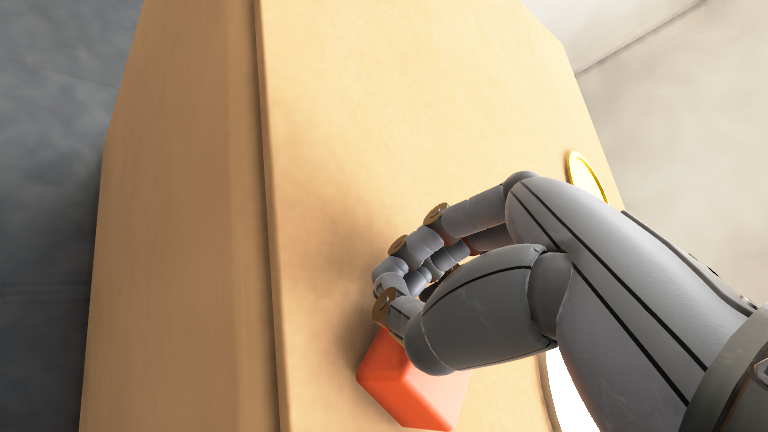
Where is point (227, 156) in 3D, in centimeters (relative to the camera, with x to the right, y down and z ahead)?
(-7.5, -2.8, 17.1)

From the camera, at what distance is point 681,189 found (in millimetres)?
2272

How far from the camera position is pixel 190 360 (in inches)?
7.15

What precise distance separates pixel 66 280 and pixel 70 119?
0.325m

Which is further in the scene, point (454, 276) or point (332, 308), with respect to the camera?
point (332, 308)

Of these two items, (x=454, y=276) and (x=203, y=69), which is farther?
(x=203, y=69)

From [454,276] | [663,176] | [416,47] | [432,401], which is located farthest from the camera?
[663,176]

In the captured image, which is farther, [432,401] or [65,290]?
[65,290]

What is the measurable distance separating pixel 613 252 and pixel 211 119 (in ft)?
0.634

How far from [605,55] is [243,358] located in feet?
10.724

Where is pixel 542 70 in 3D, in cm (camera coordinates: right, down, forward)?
(22.6, -20.7, 51.1)

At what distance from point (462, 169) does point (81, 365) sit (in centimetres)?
73.1

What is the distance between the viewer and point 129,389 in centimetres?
29.3

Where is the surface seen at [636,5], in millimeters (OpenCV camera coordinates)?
(1568, -1307, 2227)

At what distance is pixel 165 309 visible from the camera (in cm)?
22.9

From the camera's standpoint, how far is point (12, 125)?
65.6 centimetres

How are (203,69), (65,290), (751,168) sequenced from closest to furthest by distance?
(203,69), (65,290), (751,168)

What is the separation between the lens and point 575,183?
1.371 ft

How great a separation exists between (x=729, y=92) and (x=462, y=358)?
118.37 inches

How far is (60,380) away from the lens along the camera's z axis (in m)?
0.590

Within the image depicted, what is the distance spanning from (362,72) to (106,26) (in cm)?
93.4

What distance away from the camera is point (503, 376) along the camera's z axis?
0.217m

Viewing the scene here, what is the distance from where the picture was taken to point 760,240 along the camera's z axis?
1.998m
